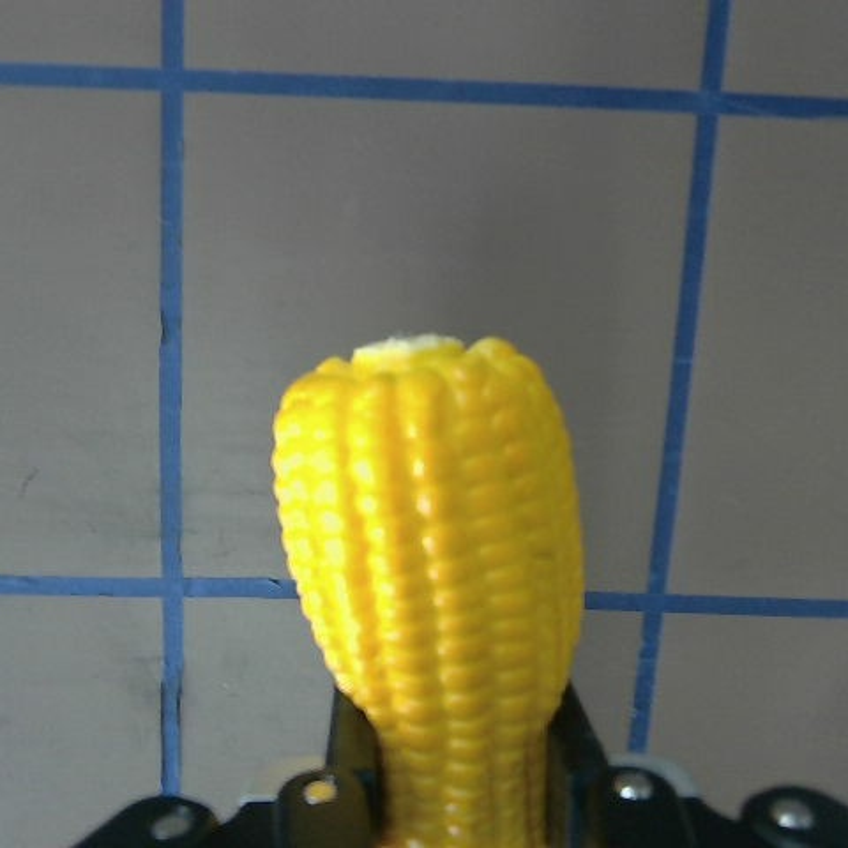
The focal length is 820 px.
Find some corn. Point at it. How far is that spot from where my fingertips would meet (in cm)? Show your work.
Where the fingertips would meet: pixel (449, 720), depth ≈ 16.0 cm
Corn: pixel (426, 495), depth ≈ 12.3 cm
Forward = object depth - fingertip depth = 12.3 - 16.0 = -3.7 cm
Right of the fingertips ≈ -0.6 cm
Down from the fingertips ≈ -4.7 cm
Total distance = √(forward² + right² + down²) = √((-3.7)² + (-0.6)² + (-4.7)²) = 6.0 cm
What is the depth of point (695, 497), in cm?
39.7
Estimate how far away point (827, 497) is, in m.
0.398
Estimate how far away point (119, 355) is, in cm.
38.2
